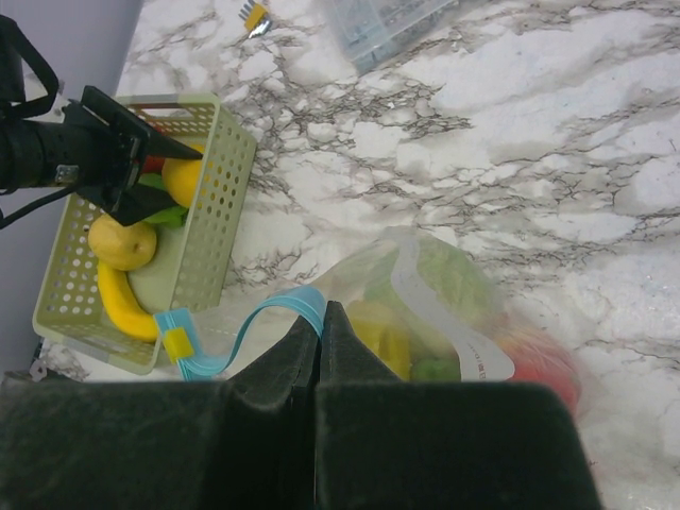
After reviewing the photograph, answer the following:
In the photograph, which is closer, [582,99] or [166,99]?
[582,99]

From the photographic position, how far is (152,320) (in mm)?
482

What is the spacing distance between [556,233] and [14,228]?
2.302ft

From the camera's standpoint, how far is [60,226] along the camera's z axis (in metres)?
0.504

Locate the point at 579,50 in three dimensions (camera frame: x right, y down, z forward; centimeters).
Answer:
(21.5, -18.8, 37.5)

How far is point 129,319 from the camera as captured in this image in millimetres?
488

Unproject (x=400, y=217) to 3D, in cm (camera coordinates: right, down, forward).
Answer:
(5.7, -4.0, 41.4)

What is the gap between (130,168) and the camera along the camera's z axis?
1.272ft

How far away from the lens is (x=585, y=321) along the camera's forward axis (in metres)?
0.333

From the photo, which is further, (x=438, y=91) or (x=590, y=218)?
(x=438, y=91)

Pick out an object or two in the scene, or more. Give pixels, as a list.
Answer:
- zipper (304,299)

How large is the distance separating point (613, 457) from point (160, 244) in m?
0.519

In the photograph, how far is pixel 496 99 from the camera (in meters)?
0.397

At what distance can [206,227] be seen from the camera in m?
0.440

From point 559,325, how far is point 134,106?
0.511m

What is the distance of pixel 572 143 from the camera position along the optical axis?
1.190 ft

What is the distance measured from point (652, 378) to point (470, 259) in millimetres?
162
